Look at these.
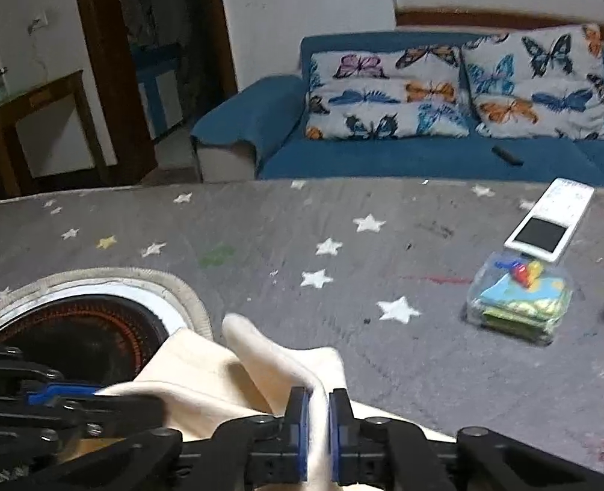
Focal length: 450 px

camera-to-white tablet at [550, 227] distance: 13.3 inches
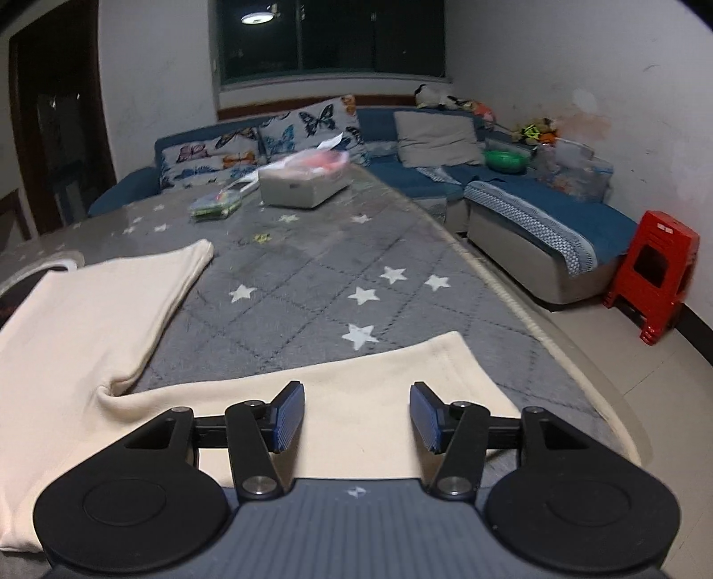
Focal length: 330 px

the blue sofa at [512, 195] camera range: 54.2 inches
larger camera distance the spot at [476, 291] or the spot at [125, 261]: the spot at [125, 261]
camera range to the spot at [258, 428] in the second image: 3.1 inches
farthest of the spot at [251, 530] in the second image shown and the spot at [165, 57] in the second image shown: the spot at [165, 57] in the second image shown
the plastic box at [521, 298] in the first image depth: 10.4 inches
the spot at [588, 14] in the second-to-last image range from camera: 70.0 inches
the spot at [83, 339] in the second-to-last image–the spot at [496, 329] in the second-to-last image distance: 12.1 inches
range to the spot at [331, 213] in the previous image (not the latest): 16.9 inches
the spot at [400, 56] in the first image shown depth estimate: 65.1 inches
